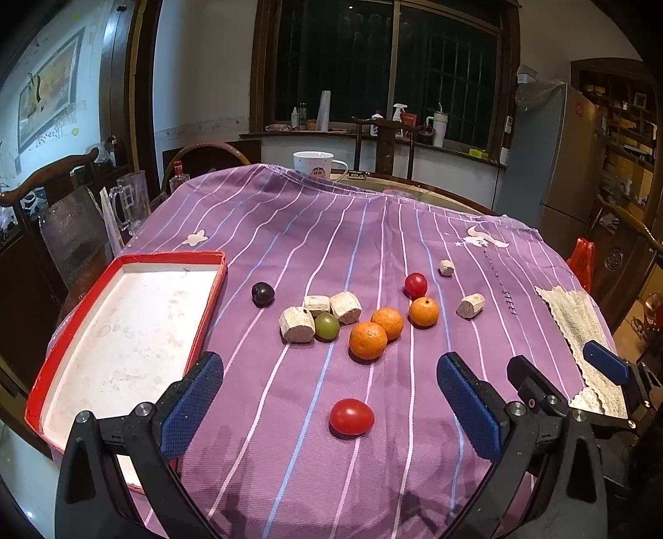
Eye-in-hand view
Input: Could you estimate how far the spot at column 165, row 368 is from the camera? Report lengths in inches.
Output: Depth: 8.0 in.
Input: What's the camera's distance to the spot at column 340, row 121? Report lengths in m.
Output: Somewhere near 1.487 m.
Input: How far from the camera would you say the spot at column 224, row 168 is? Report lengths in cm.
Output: Close to 153.7 cm.
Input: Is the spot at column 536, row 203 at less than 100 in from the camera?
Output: yes
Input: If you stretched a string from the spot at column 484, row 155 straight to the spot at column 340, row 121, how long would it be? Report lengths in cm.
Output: Roughly 107.2 cm in a straight line.
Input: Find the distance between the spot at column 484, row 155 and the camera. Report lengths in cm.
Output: The depth is 145.3 cm.
